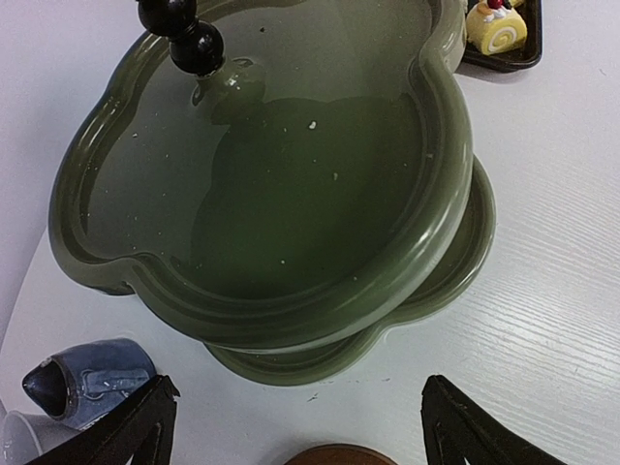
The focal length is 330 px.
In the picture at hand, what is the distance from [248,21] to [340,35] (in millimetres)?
69

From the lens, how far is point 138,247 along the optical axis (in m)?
0.129

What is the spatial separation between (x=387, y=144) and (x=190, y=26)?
91 millimetres

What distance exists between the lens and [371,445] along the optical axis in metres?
0.187

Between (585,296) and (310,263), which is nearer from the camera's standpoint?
(310,263)

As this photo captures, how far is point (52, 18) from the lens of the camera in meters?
0.291

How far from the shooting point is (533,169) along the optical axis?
216mm

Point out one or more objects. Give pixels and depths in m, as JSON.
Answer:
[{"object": "brown saucer", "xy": [339, 453], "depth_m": 0.184}]

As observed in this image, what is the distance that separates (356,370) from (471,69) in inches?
11.16

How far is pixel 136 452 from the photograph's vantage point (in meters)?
0.074

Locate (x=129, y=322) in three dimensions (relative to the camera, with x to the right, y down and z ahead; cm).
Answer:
(-16.5, 9.2, 28.1)

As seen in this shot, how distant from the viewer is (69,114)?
0.377m

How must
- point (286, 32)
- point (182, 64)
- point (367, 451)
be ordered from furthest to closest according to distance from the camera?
point (367, 451)
point (286, 32)
point (182, 64)

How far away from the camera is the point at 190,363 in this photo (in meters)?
0.248

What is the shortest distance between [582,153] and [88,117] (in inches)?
14.83

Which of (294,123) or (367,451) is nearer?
(294,123)

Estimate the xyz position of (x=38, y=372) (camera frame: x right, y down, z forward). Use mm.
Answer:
(-214, 119, 192)

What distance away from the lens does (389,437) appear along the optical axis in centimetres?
18.6
